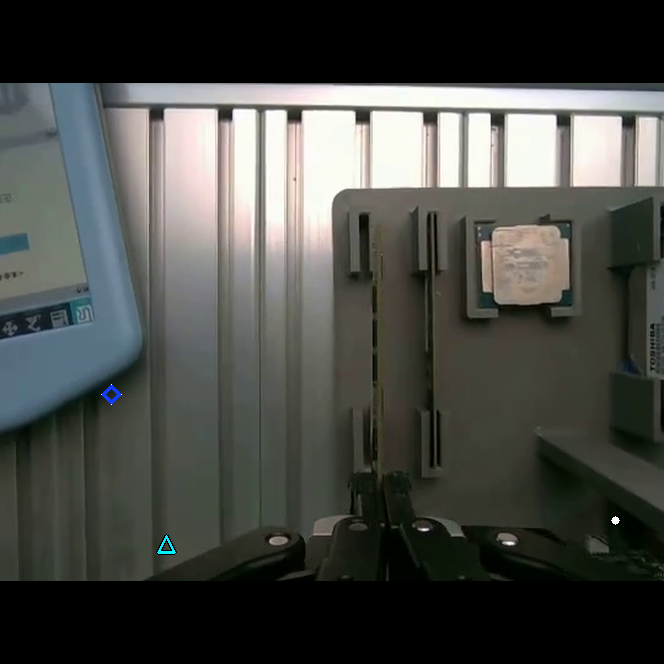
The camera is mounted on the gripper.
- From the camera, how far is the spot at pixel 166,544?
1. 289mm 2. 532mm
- 1. 289mm
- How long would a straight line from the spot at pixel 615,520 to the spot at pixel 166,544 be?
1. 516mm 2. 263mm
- 2. 263mm
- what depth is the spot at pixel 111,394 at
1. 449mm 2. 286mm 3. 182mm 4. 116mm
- 2. 286mm
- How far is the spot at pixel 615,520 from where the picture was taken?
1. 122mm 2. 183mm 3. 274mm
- 3. 274mm
